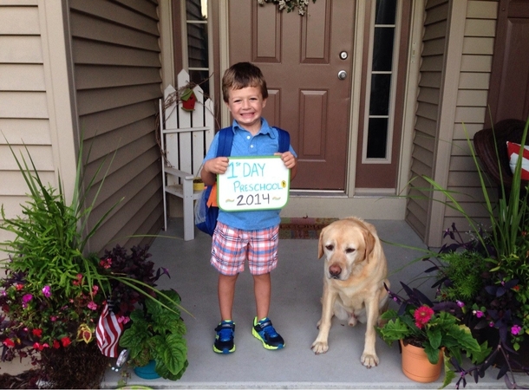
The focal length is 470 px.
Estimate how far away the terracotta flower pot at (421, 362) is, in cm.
197.7
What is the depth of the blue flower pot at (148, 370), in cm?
198.9
